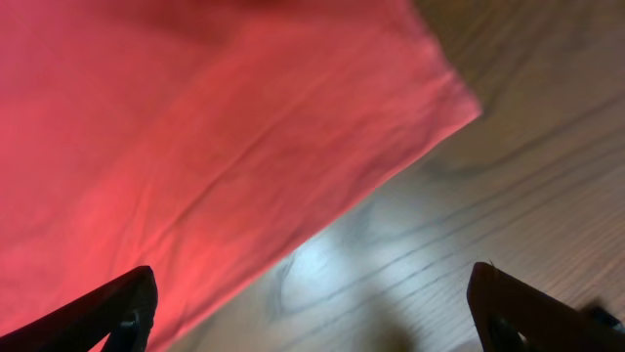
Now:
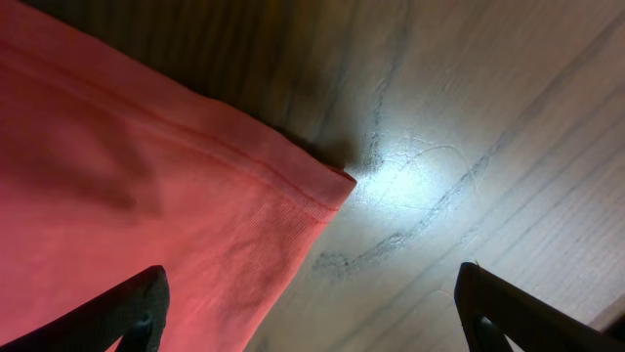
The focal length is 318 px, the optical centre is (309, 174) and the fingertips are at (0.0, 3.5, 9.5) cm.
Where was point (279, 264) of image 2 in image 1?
[420, 144]
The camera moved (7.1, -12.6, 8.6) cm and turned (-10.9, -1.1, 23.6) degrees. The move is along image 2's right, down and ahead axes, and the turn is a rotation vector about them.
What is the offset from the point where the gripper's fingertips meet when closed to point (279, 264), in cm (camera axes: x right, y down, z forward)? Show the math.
Same point in image 1: (420, 144)
Lens distortion: small
With the camera's turn undone = (420, 144) rotated by (10.9, 1.1, -23.6) degrees = (397, 36)
Disparity in y = 36 − 264 = -228 px
Pixels from centre = 36 − 174 = -138 px
Depth = (focal length × move down − pixels from centre × move ahead) ÷ disparity = (318 × (-12.6) − (-138) × 8.6) ÷ (-228) = (-4006.8 − (-1186.8)) ÷ (-228) = -2820 ÷ (-228) = 12.4 cm
Right of the camera = (x − centre x) × depth ÷ focal length = (279 − 309) × 12.4 ÷ 318 = -1.2 cm
Down from the camera = (y − centre y) × depth ÷ focal length = (264 − 174) × 12.4 ÷ 318 = 3.5 cm
From the fingertips = (right, down, depth) − fingertips = (-1.2, 3.5, 12.4) − (0.0, 3.5, 9.5) = (-1.2, 0.0, 2.9) cm
Between the fingers? no
